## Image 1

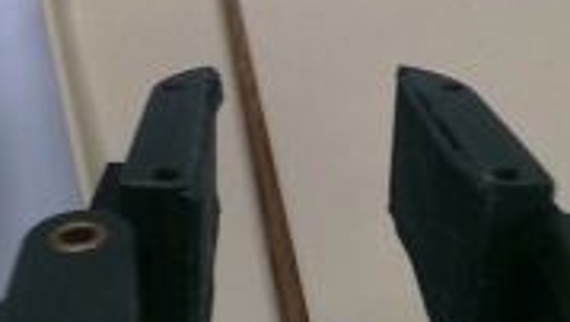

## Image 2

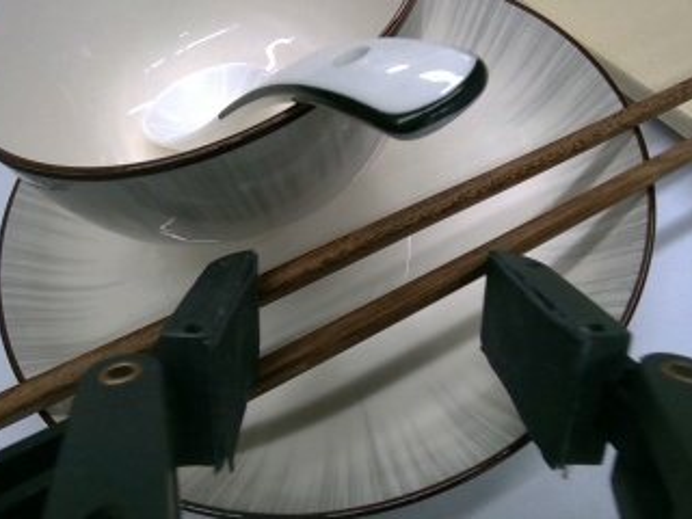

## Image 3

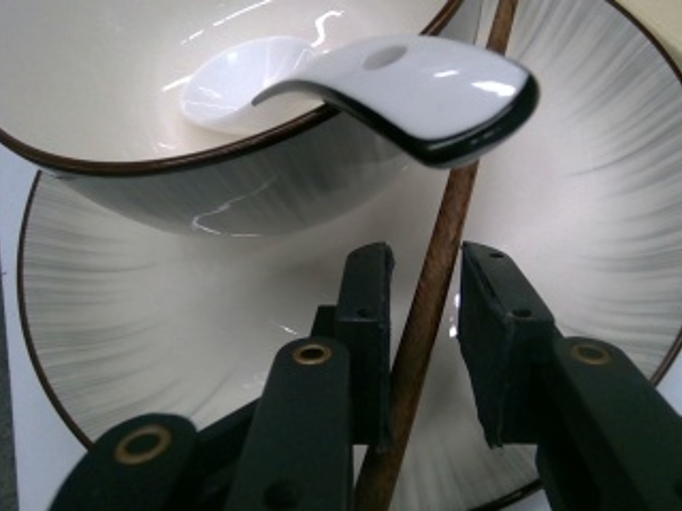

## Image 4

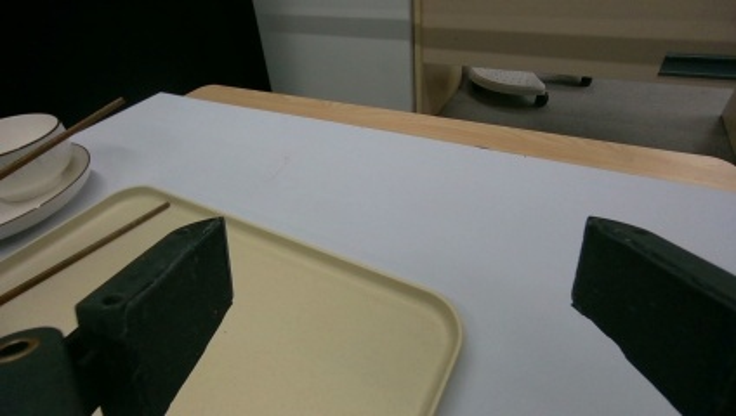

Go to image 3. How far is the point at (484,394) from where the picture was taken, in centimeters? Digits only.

7.9

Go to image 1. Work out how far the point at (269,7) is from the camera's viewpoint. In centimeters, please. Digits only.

22.3

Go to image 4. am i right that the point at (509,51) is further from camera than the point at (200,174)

yes

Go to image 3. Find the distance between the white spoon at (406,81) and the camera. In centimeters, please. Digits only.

5.5

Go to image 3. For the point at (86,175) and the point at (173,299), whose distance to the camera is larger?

point at (173,299)

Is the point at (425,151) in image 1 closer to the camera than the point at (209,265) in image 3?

yes

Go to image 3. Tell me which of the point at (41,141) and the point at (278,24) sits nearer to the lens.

point at (41,141)

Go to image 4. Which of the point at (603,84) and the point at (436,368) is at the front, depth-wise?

point at (436,368)

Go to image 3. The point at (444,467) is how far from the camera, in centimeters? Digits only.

9.0

